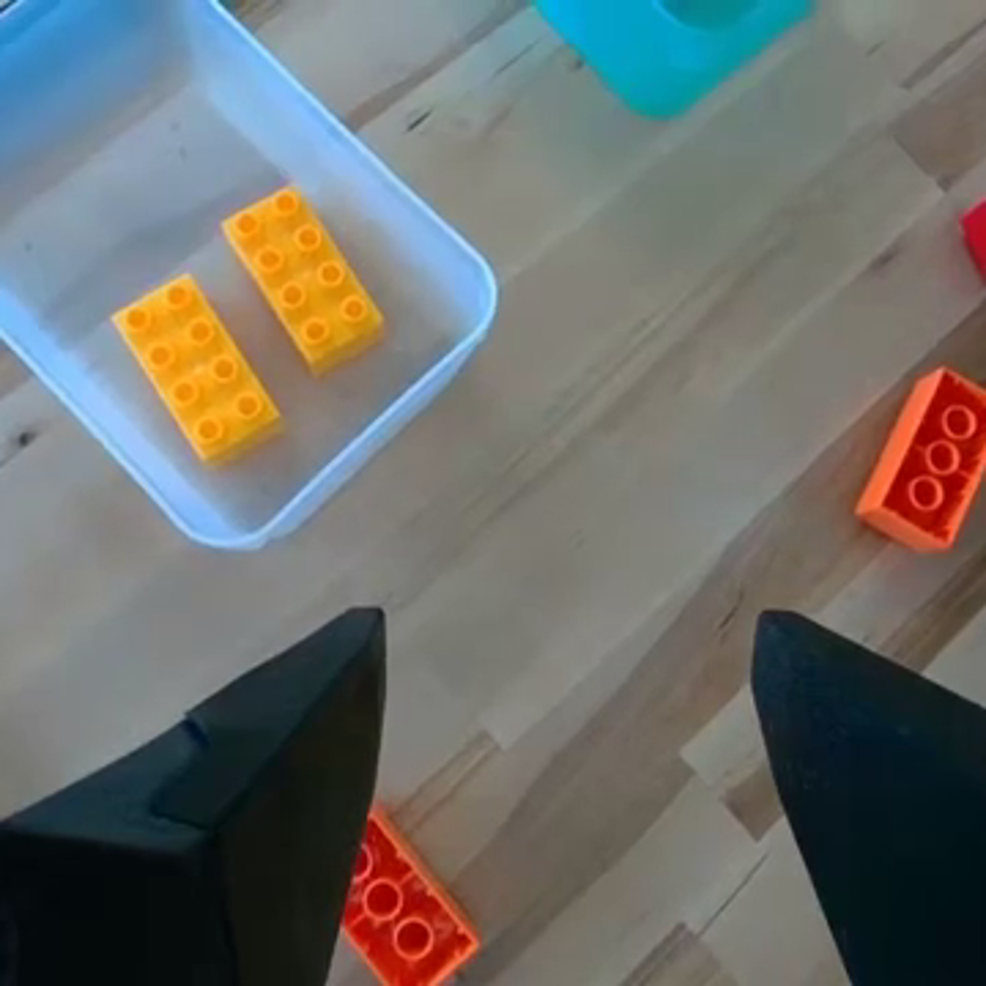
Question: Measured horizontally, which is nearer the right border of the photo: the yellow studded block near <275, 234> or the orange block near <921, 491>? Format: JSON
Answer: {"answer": "the orange block"}

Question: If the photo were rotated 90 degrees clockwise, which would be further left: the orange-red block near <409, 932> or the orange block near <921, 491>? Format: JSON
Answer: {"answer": "the orange-red block"}

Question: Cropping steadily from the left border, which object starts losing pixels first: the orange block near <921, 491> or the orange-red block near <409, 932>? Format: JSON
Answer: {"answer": "the orange-red block"}

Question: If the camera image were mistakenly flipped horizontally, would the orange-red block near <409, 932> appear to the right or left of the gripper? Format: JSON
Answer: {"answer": "right"}

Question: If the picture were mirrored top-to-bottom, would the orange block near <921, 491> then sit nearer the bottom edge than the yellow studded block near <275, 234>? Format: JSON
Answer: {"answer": "no"}

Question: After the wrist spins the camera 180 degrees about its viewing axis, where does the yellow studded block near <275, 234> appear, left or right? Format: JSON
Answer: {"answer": "right"}

